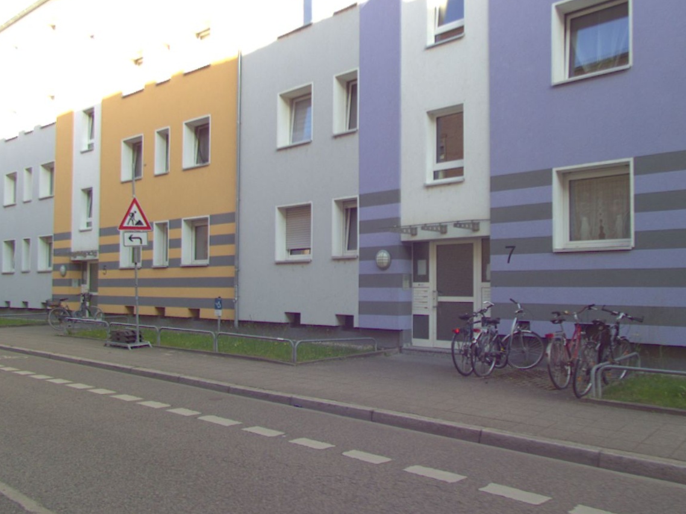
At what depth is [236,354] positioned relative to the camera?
11932 millimetres

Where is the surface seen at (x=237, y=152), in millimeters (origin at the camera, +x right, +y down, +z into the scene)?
(-2755, -2663, 15771)

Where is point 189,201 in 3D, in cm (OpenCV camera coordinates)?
(-438, -154, 1719)

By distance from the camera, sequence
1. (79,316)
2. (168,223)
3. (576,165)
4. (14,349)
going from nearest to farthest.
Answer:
(576,165), (14,349), (168,223), (79,316)

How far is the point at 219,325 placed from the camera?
50.5 feet

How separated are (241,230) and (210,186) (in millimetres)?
1854

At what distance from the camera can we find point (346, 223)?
13.8m

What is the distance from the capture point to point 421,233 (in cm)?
1187

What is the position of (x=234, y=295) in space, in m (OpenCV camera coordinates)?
(-2.85, 1.00, 15.80)

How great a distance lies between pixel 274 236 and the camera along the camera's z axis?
14809mm

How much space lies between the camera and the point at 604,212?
9.87 metres

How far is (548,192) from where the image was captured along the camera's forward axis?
10061mm

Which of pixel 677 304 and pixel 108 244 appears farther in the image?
pixel 108 244

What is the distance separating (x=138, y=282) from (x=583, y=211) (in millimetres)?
13558

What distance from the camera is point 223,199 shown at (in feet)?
53.3

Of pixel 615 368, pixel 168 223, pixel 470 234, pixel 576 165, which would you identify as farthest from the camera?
pixel 168 223

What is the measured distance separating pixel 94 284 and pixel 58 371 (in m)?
11.0

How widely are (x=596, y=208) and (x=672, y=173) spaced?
1368mm

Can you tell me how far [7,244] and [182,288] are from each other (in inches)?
501

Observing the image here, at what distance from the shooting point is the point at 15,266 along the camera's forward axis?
2459 centimetres

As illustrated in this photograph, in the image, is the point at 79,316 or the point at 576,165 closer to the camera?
the point at 576,165

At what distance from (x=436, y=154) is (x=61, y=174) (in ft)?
52.9

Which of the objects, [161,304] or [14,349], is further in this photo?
[161,304]
